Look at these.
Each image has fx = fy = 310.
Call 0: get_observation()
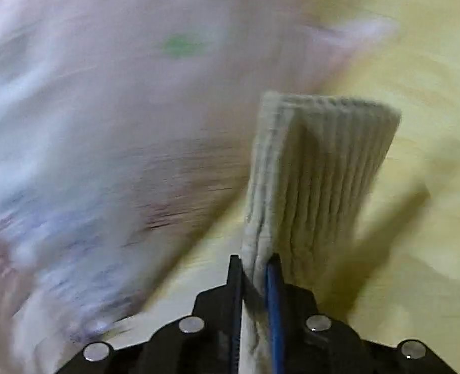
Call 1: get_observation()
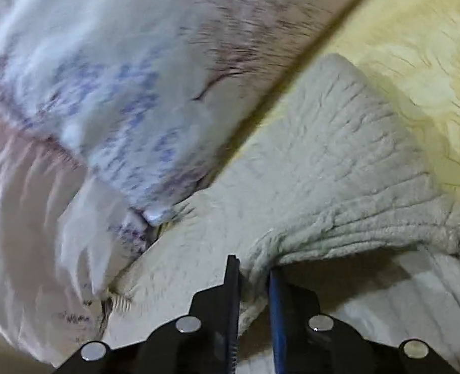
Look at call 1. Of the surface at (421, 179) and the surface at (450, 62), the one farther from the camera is the surface at (450, 62).
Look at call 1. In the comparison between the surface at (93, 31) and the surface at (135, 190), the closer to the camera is the surface at (93, 31).
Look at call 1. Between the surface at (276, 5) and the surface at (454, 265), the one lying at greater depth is the surface at (276, 5).
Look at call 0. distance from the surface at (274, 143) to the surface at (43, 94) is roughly 8.1 in
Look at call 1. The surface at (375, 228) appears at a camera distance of 4.1 in.
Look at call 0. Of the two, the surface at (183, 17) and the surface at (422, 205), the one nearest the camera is the surface at (422, 205).
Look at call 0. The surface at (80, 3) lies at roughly 7.5 in from the camera.
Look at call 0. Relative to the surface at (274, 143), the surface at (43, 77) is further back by 4.0 in.
